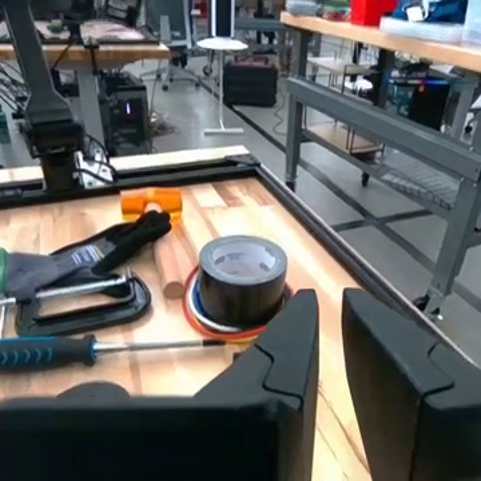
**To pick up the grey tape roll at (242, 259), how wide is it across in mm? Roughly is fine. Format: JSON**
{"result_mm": 99}

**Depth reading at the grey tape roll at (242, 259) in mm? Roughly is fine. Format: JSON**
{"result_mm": 536}

